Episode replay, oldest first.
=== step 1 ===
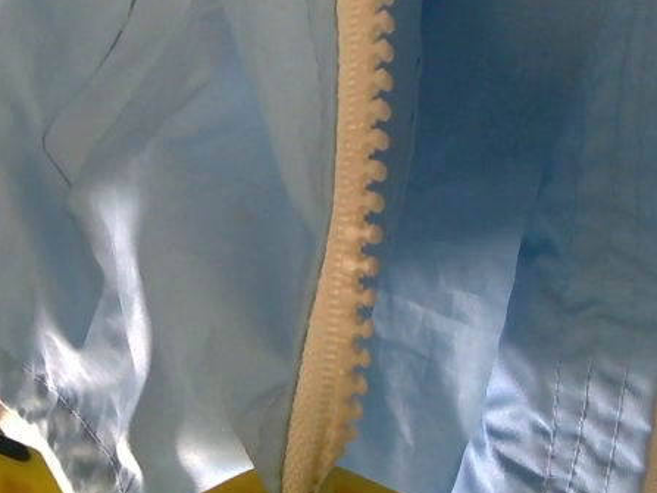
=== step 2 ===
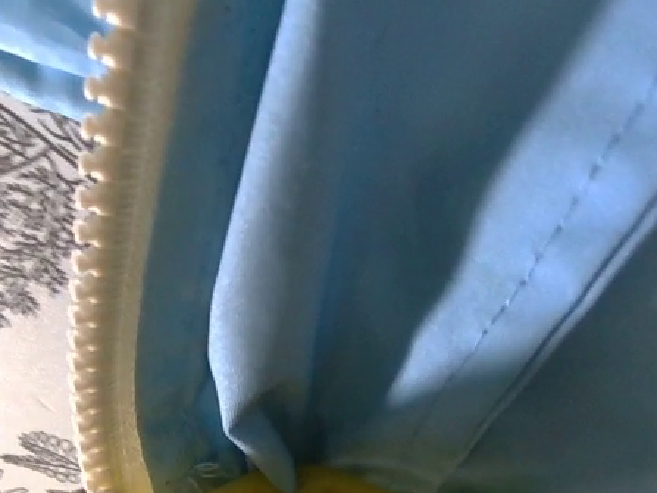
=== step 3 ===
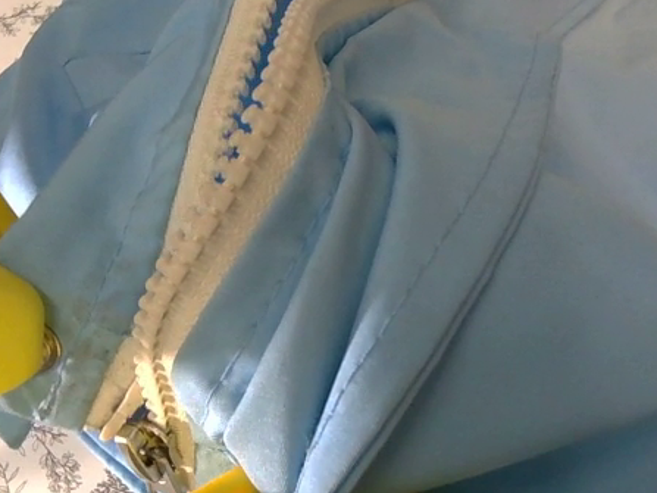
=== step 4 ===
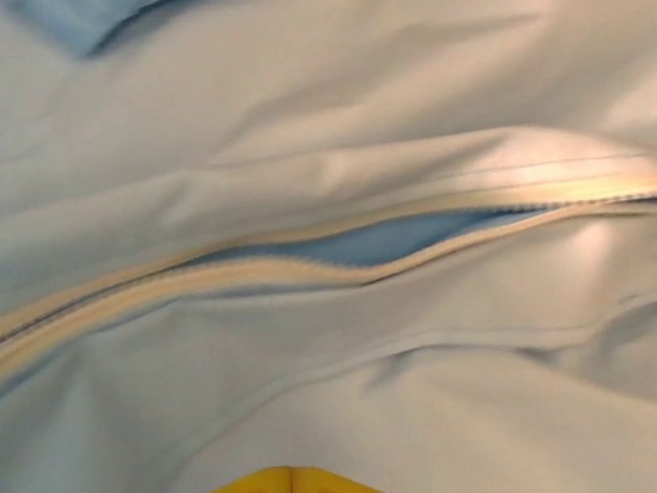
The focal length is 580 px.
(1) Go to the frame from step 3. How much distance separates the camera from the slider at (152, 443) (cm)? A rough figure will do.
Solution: 10
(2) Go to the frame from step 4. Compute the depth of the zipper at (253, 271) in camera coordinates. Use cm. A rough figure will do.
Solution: 19
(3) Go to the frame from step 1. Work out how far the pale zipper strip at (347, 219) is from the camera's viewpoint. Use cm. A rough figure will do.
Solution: 8
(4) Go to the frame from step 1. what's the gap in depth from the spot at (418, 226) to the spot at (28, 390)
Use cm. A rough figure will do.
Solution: 9
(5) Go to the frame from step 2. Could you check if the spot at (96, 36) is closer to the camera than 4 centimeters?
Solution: No
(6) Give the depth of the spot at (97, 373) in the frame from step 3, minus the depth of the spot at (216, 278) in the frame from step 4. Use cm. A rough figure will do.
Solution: -10
